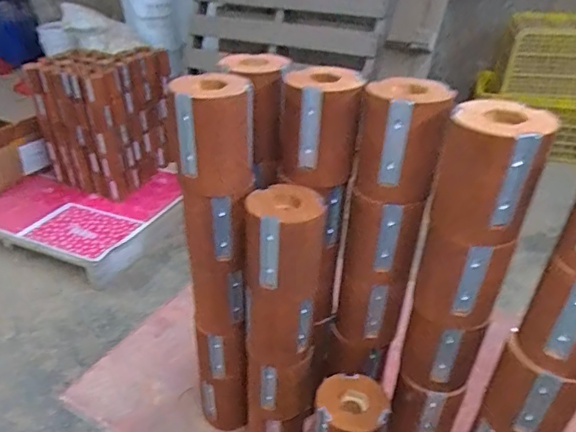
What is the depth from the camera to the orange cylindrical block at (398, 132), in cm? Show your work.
Edge pixels: (405, 77), (405, 204)
Actual size across the line of sight ≈ 12.3 cm
Size in the image = 204 - 77 = 127 px
Focal length ≈ 480 px
Distance = focal length × actual size / size in the image = 480 × 12.3 / 127 = 46.5 cm
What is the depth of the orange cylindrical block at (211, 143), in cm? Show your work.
Edge pixels: (212, 72), (212, 197)
Actual size across the line of sight ≈ 12.5 cm
Size in the image = 197 - 72 = 125 px
Distance = focal length × actual size / size in the image = 480 × 12.5 / 125 = 48.0 cm
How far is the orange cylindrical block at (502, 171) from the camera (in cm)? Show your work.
Edge pixels: (513, 102), (468, 243)
Actual size across the line of sight ≈ 12.7 cm
Size in the image = √((513 - 468)² + (243 - 102)²) = 148 px
Distance = focal length × actual size / size in the image = 480 × 12.7 / 148 = 41.2 cm
